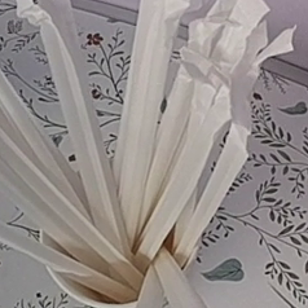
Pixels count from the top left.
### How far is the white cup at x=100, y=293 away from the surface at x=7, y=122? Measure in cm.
Best guess: 10.7 cm.

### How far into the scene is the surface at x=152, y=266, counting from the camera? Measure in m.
It's about 0.235 m away.

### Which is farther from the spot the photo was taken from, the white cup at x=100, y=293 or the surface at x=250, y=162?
My answer is the surface at x=250, y=162.

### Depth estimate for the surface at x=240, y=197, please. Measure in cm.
Depth: 35.7 cm.

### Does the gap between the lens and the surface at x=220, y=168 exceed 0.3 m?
no

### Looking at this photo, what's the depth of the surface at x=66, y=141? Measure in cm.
I'd estimate 39.3 cm.

